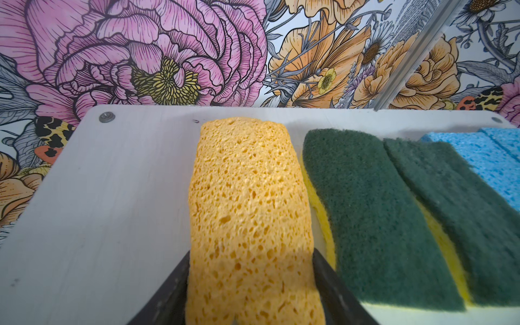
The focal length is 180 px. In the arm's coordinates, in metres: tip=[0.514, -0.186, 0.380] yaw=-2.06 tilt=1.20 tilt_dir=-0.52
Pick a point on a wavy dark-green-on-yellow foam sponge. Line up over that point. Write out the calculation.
Wavy dark-green-on-yellow foam sponge: at (390, 264)
Spot straight below the gripper: (252, 262)
Offset right in the picture ≈ 0.071 m
Offset up in the picture ≈ -0.002 m
Picture right, in the arm's axes = (cos(yaw), sin(yaw)) = (cos(-2.06), sin(-2.06)) = (-0.470, -0.883)
Picture up, in the arm's axes = (-sin(yaw), cos(yaw)) = (0.883, -0.470)
Move = offset right × picture right + offset up × picture up = 0.071 × (-0.470, -0.883) + (-0.002) × (0.883, -0.470) = (-0.035, -0.062) m
Goal = tip + move = (0.514, -0.186) + (-0.035, -0.062) = (0.479, -0.248) m
Distance to move = √((-0.035)² + (-0.062)²) = 0.071 m
Lined up already (within 0.02 m)? 0.071 ≥ 0.02, so no
